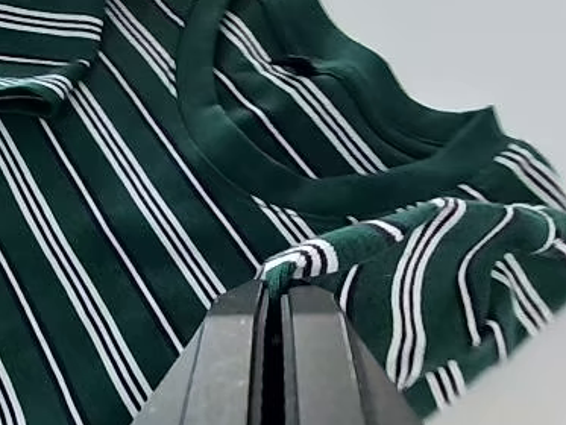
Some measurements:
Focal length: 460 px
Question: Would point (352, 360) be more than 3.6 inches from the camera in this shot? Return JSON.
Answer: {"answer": false}

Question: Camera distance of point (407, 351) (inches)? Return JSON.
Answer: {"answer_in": 4.5}

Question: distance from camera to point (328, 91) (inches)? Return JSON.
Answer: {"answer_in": 7.3}

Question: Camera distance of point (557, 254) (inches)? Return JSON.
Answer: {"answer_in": 5.3}

